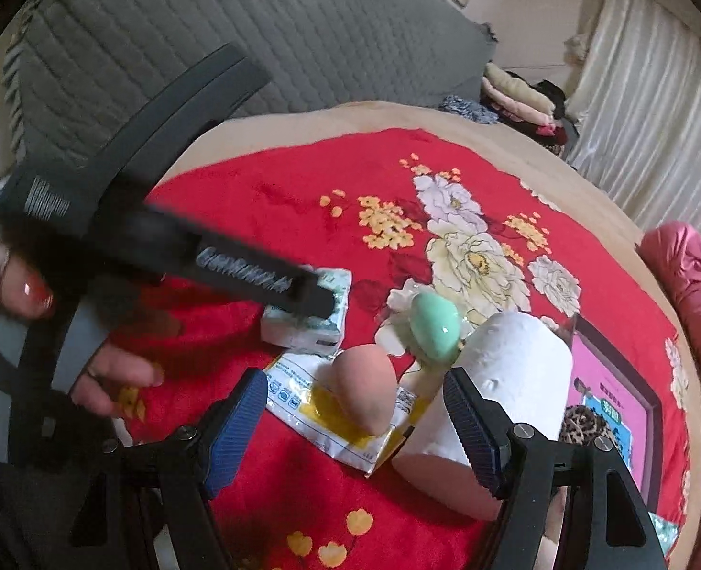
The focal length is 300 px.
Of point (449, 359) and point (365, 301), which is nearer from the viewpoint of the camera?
point (449, 359)

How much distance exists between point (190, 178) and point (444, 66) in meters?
1.248

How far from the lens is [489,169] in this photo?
57.7cm

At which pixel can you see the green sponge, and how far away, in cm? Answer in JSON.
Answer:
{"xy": [432, 322], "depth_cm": 21.5}

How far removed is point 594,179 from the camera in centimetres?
182.3

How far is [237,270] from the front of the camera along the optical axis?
0.090m

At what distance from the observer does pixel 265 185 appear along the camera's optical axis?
0.341m

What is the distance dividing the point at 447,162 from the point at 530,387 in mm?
512

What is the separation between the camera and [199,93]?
0.078 meters

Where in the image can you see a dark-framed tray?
[617, 363]

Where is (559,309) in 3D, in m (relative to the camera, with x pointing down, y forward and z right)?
(0.032, 0.324, 0.281)

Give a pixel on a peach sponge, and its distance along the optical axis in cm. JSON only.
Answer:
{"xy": [363, 387], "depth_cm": 15.6}

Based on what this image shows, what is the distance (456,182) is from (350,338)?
0.400m

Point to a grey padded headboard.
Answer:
(220, 23)

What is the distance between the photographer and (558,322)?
302mm

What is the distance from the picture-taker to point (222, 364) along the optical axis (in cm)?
18.6

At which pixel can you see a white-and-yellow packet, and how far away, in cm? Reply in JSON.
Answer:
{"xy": [311, 406], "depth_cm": 17.8}

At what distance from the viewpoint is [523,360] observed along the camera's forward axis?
15.3 centimetres

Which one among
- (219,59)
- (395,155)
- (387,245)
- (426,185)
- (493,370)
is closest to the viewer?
(219,59)

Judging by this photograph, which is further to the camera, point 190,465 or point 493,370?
point 493,370

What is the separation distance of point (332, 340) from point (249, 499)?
0.381 ft

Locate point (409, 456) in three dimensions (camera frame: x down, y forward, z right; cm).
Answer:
(9.2, 13.7, 3.1)
